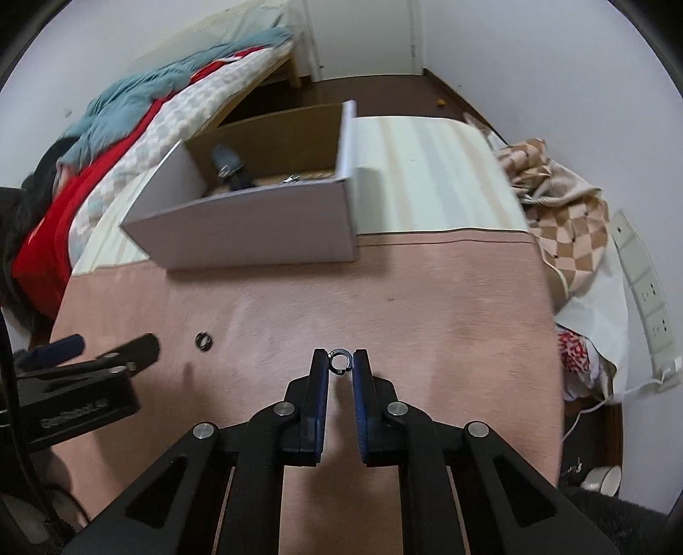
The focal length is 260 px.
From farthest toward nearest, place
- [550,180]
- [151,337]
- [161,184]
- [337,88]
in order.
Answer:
[337,88]
[550,180]
[161,184]
[151,337]

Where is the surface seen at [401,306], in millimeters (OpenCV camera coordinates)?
(38, 10, 159)

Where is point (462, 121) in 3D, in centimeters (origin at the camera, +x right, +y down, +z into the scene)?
(66.2, -90.7, 109.0)

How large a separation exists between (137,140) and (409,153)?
0.630 metres

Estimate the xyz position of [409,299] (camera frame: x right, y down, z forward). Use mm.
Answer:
(43, 6, 161)

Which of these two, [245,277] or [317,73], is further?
[317,73]

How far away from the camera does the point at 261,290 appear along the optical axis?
0.179 m

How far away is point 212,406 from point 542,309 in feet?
0.750

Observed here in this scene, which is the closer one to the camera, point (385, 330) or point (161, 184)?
point (385, 330)

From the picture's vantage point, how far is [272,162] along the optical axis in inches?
9.08

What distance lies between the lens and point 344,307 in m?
0.164

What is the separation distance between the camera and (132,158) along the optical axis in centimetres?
37.3

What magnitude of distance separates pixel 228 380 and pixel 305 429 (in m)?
0.102

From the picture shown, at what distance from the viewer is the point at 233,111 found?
155.3cm

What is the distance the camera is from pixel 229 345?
161mm

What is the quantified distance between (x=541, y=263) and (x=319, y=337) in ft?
0.577

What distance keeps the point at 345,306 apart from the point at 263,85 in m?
2.424

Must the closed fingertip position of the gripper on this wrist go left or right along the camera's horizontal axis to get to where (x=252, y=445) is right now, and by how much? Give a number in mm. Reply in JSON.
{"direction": "left", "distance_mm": 24}

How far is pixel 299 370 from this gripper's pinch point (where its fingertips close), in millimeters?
33

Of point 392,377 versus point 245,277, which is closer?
point 392,377

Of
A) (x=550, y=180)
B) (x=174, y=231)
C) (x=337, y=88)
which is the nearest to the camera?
(x=174, y=231)

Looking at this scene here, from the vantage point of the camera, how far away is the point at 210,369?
15.4cm

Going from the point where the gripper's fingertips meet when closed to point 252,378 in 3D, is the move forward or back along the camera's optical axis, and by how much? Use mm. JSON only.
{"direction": "forward", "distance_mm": 19}

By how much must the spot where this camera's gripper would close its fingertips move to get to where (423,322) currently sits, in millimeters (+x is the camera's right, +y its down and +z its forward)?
(49, -17, 23)

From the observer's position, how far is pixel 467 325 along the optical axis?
0.146 meters

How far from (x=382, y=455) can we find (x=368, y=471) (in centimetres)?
7.3

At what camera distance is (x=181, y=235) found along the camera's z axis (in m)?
0.157
